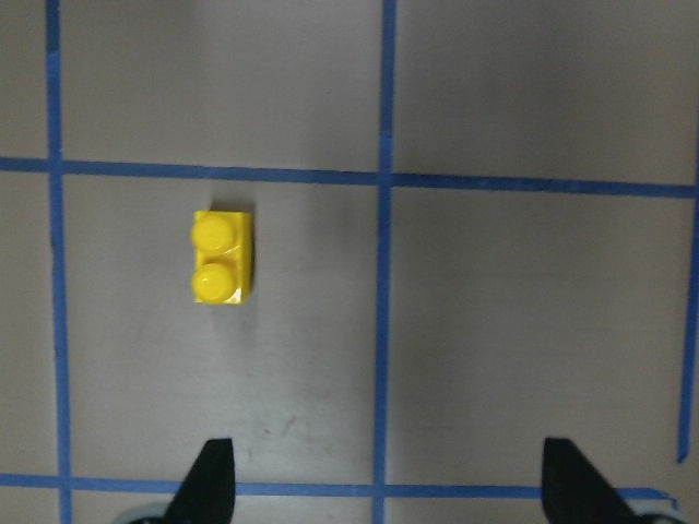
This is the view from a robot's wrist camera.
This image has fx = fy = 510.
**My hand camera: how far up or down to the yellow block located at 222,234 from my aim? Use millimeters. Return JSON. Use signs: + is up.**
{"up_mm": 58}

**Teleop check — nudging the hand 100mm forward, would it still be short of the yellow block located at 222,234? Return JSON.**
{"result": true}

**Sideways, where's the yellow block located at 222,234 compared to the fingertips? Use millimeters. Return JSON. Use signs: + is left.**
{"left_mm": 97}

